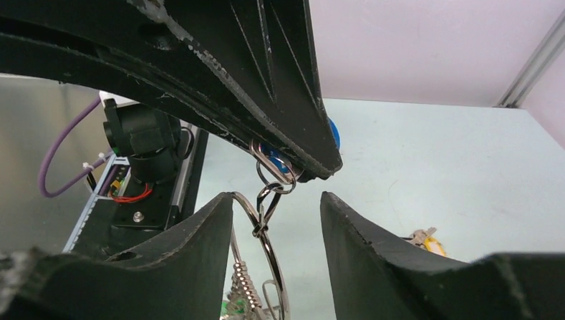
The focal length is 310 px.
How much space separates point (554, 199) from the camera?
52.1 centimetres

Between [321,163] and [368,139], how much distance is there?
50.0cm

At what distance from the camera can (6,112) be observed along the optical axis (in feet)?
1.839

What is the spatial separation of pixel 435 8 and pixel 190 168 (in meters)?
0.563

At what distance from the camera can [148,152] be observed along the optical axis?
0.419m

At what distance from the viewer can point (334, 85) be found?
73.5 centimetres

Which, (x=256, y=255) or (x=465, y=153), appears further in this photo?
(x=465, y=153)

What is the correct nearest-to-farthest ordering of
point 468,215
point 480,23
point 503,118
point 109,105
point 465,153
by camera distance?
point 109,105
point 468,215
point 465,153
point 480,23
point 503,118

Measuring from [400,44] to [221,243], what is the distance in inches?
26.52

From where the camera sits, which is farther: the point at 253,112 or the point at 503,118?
the point at 503,118

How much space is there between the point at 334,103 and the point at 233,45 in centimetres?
58.6

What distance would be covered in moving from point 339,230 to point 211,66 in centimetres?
6.7

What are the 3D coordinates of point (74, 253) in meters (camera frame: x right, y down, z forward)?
(-0.262, 0.118, 0.379)

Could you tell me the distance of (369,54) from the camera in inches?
26.73

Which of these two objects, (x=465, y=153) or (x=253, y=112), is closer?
(x=253, y=112)

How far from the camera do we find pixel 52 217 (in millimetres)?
416

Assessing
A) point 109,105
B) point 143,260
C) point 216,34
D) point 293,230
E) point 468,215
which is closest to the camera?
point 143,260

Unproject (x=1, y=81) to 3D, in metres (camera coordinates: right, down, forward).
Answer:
(-0.583, -0.162, 0.624)

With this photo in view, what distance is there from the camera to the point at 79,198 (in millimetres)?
441

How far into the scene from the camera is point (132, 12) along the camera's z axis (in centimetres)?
6.8

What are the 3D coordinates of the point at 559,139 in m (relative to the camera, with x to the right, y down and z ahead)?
(0.569, -0.041, 0.636)

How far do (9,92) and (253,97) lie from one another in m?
0.745

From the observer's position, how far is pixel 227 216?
0.130 m
